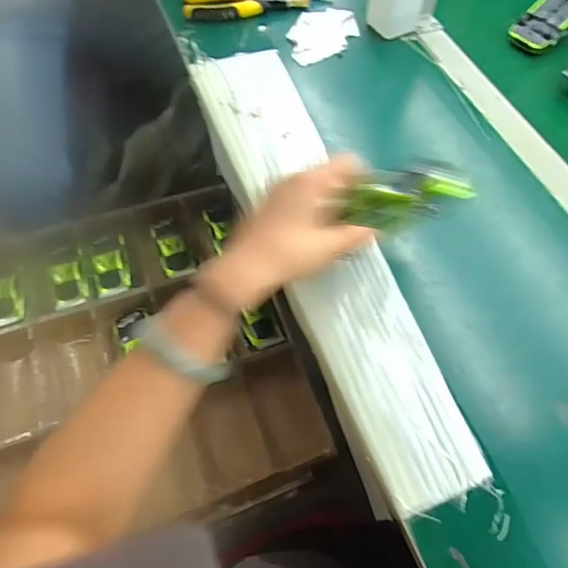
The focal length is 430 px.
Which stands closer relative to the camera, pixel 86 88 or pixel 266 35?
pixel 266 35

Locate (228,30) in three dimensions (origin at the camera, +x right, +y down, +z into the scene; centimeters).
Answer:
(-7.1, -33.5, 59.5)

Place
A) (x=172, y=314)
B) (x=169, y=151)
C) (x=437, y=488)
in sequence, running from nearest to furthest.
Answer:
(x=172, y=314) → (x=437, y=488) → (x=169, y=151)

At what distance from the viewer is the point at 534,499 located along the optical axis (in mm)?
575

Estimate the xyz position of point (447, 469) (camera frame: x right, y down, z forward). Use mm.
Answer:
(125, 141, 311)

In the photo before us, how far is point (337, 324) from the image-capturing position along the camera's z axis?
1.224 ft

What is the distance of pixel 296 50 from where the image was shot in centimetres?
57.0

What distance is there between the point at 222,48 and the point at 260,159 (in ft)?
0.682

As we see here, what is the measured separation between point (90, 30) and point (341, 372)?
959 mm

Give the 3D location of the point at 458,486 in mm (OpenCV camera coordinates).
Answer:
(131, 152, 305)

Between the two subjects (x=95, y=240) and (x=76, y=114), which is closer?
(x=95, y=240)

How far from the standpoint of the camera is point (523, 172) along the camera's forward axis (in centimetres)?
46.6

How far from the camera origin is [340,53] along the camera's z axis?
1.874 ft

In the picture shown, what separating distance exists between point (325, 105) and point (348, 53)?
70 millimetres

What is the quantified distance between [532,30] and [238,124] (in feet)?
1.393

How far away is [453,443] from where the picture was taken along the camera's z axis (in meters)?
0.319

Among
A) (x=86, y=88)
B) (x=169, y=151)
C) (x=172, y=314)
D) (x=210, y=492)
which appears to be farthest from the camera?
(x=86, y=88)

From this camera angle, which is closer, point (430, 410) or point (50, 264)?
point (430, 410)

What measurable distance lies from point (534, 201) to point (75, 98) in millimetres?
942

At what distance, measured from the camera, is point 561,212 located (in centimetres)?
43.0

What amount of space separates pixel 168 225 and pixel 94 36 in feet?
1.796

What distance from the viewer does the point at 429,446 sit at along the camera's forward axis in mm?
320

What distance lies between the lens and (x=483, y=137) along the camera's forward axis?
506 mm
